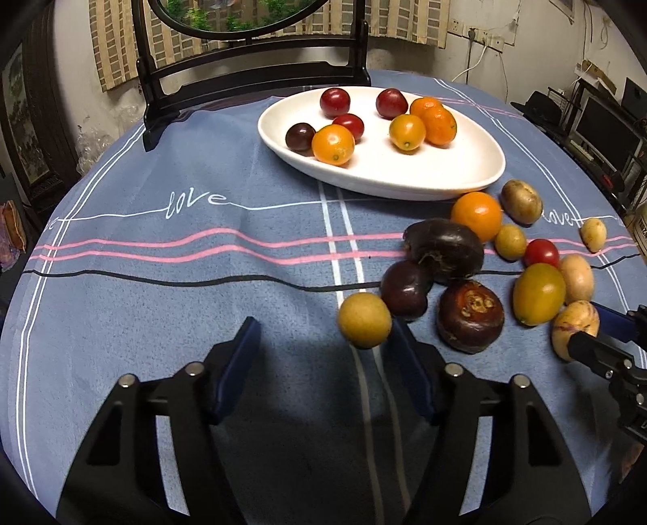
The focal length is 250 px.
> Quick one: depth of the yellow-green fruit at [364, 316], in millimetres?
110
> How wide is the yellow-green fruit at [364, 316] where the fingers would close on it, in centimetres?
2.4
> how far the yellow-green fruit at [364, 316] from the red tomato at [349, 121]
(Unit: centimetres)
18.7
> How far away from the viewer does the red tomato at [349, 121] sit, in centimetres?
21.2
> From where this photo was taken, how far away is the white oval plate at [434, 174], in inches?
8.0
